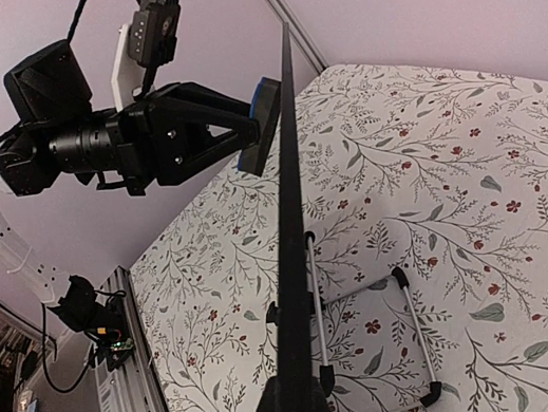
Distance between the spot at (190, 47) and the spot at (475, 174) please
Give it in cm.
65.3 centimetres
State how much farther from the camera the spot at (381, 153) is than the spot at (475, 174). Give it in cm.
13.4 centimetres
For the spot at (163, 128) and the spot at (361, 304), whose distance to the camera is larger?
the spot at (361, 304)
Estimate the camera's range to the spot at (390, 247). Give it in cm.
40.3 centimetres
